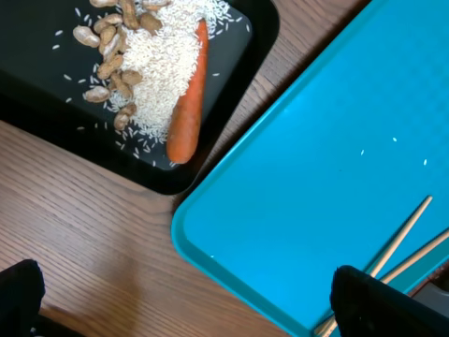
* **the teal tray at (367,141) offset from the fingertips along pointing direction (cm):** 23
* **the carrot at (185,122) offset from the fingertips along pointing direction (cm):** 19
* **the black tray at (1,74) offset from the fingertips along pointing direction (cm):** 21
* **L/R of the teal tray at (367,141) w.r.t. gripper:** right
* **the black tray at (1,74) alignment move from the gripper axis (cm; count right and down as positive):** (-17, -3)
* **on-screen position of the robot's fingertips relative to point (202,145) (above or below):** below
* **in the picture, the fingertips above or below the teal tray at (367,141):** below
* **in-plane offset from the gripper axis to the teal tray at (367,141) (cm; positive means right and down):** (19, 4)
